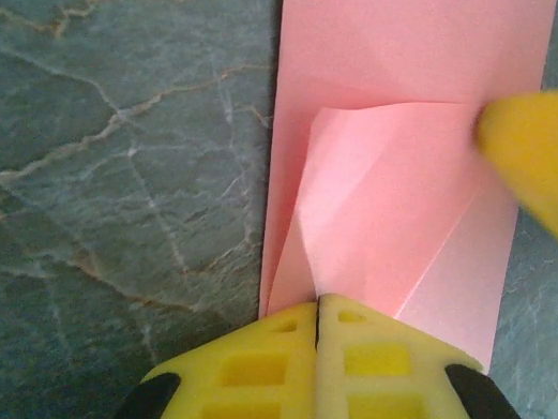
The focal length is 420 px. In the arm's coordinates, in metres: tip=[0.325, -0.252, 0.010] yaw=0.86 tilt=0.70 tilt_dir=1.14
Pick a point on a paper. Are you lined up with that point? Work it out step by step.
Paper: at (418, 6)
Going straight down, the gripper lands at: (322, 316)
Error right in the picture: about 0.028 m
Error up in the picture: about 0.066 m
Picture right, in the arm's axes = (cos(yaw), sin(yaw)) = (cos(0.86), sin(0.86)) = (0.652, 0.758)
Picture up, in the arm's axes = (-sin(yaw), cos(yaw)) = (-0.758, 0.652)
Move = error right * picture right + error up * picture up = 0.028 * (0.652, 0.758) + 0.066 * (-0.758, 0.652) = (-0.032, 0.064) m
Goal = tip + move = (0.325, -0.252) + (-0.032, 0.064) = (0.293, -0.188) m
Length of the move = sqrt((-0.032)^2 + 0.064^2) = 0.072 m
Lined up (within 0.02 m)? 0.072 >= 0.02, so no
